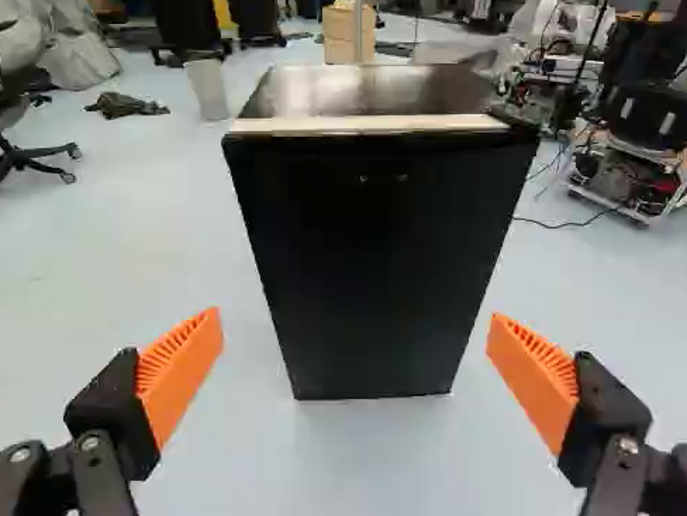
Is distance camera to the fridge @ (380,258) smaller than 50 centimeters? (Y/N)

N

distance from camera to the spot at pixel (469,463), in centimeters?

88 centimeters

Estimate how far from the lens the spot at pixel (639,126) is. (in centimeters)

131 centimeters

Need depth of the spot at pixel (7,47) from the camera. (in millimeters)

2689 millimeters

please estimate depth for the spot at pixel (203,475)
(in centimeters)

89 centimeters

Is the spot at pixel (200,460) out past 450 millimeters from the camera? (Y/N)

Y

